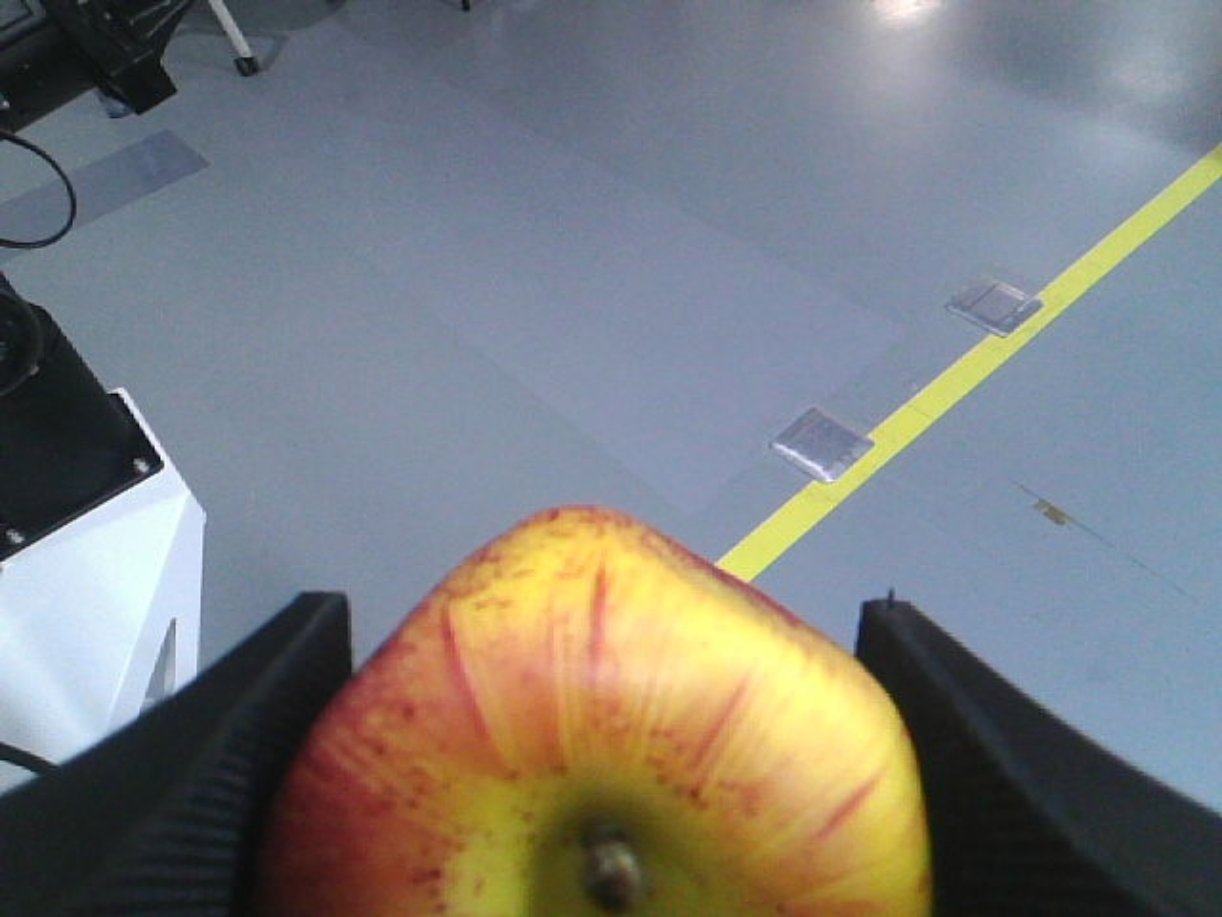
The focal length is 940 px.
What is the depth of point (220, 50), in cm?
270.1
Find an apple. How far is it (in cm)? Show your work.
Position in the image: (596, 726)
Edges: (325, 711), (896, 711)
Apparent span = 896 - 325 = 571 px
Physical span: about 5.9 cm
Distance = focal length * physical span / apparent span = 940 * 5.9 / 571 = 9.7 cm
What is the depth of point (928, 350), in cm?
161.0
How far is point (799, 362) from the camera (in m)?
1.624
